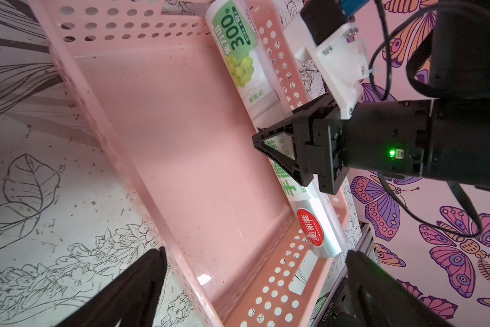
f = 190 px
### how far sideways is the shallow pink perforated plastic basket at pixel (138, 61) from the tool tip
Left by 12.6 centimeters

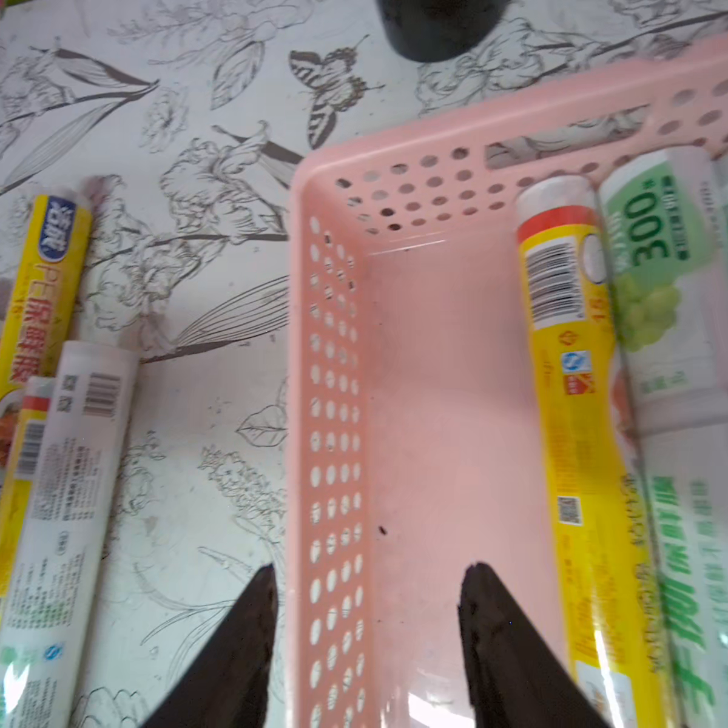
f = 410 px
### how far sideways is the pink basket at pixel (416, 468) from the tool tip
Right by 2.4 centimeters

